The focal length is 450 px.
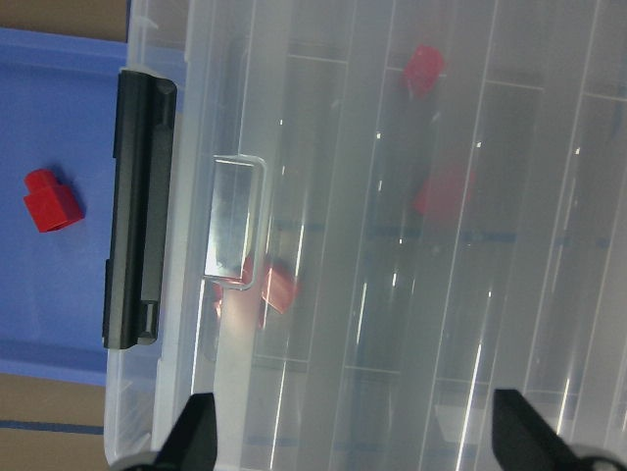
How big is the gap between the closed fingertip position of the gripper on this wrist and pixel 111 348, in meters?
0.201

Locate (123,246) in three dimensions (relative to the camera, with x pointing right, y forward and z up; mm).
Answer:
(-123, 291, -6)

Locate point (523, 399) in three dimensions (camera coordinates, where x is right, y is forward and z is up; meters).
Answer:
(0.060, 0.131, -0.047)

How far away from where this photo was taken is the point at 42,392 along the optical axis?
1.588ft

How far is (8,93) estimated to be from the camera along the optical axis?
0.442 metres

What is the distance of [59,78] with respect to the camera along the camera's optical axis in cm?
44.1

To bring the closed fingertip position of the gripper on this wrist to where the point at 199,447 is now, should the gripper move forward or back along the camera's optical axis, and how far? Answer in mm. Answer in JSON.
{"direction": "back", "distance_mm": 34}

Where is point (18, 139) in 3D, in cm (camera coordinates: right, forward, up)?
(-29.5, 44.8, 9.6)

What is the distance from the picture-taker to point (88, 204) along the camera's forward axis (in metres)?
0.456

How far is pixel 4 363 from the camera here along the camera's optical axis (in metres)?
0.453

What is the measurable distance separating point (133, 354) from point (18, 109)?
0.297 m

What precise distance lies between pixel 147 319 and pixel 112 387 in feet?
0.169

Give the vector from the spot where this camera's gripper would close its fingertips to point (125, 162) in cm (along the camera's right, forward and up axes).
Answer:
(-13.1, 12.3, 10.4)

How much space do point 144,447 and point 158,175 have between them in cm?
20.9

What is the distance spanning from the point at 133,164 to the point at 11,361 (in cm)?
30.7

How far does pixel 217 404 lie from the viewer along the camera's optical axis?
1.445 ft

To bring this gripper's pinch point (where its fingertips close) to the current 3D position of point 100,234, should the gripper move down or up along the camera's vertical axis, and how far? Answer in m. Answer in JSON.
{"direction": "up", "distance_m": 0.061}

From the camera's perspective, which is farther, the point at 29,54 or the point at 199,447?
the point at 29,54

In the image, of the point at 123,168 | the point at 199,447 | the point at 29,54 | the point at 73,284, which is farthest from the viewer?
the point at 73,284

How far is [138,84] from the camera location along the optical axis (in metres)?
0.278

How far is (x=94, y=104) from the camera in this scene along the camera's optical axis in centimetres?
44.4

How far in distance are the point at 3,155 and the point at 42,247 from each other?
0.098m

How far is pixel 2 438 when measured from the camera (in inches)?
19.36

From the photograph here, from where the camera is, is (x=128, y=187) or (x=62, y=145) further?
(x=62, y=145)

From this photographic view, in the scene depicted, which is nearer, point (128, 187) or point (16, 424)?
point (128, 187)

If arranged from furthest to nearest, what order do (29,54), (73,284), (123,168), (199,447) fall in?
(73,284) → (29,54) → (123,168) → (199,447)

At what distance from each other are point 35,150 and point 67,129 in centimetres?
3.9
